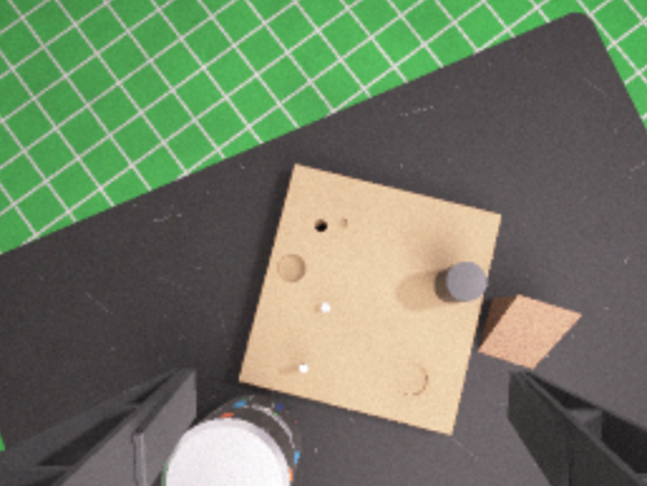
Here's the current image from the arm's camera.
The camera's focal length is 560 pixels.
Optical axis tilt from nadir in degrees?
roughly 8 deg

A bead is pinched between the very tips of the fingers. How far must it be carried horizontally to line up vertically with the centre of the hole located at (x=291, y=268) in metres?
roughly 0.069 meters

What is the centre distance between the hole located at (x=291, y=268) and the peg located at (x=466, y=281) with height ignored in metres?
roughly 0.119 meters

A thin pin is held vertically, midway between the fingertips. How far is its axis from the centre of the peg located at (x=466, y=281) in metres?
roughly 0.093 meters

